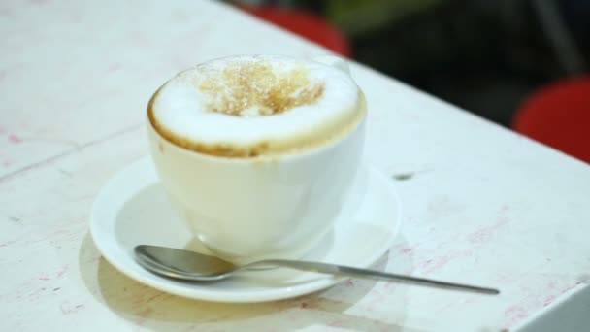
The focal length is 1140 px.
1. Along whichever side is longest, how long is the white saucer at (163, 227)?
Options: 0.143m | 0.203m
0.143m
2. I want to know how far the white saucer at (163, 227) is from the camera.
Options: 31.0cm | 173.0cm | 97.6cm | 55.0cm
55.0cm
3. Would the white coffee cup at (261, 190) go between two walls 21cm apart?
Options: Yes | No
Yes
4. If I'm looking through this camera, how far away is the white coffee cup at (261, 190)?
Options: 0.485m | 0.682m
0.485m
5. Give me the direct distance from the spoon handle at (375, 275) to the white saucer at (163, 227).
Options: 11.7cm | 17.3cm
11.7cm
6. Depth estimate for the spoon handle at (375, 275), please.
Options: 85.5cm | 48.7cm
48.7cm
